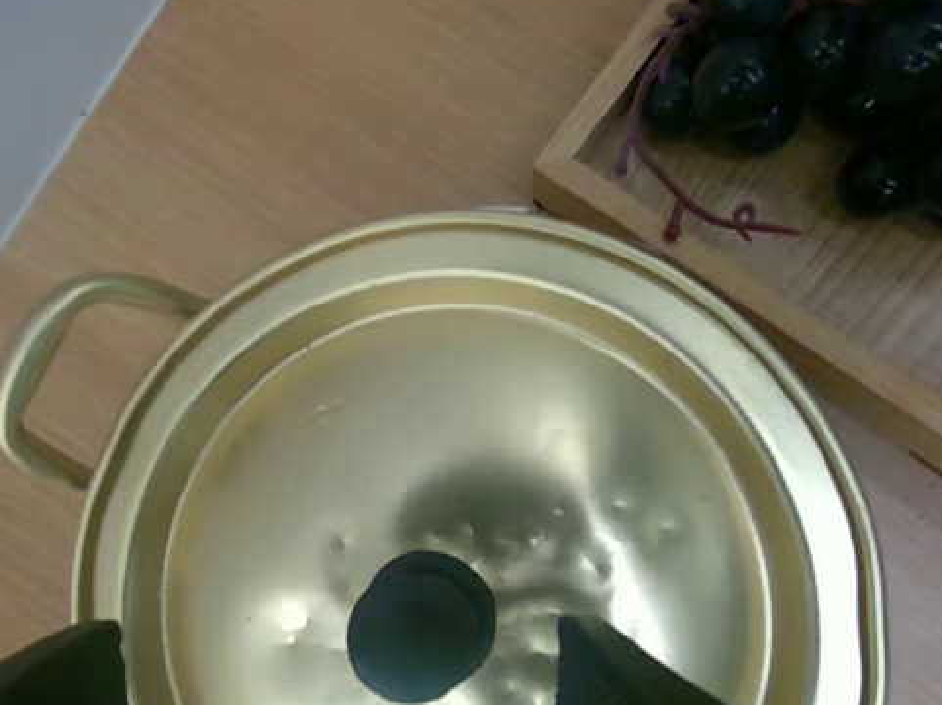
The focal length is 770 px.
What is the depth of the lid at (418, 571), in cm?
16.2
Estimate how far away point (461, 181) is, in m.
0.24
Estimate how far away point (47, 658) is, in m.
0.09
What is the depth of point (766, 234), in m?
0.21
